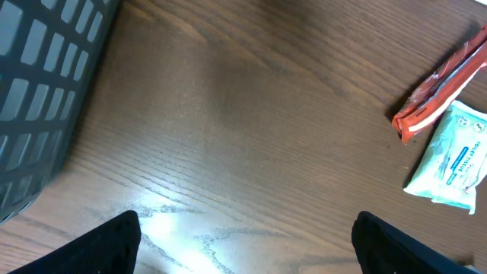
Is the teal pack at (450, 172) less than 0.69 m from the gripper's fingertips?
Yes

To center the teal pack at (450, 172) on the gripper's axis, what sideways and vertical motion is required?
Right: 0.254 m and down: 0.099 m

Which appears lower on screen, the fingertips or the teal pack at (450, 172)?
The fingertips

